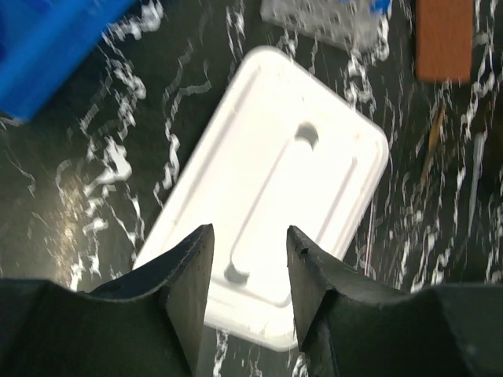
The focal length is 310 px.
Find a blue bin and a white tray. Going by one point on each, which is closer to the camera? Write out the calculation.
Blue bin: pixel (55, 40), depth ≈ 21.2 cm
White tray: pixel (275, 181), depth ≈ 35.4 cm
Comparison: 21.2 < 35.4
Closer to the camera: blue bin
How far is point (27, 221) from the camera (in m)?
0.275
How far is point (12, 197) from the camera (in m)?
0.270
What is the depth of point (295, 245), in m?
0.125
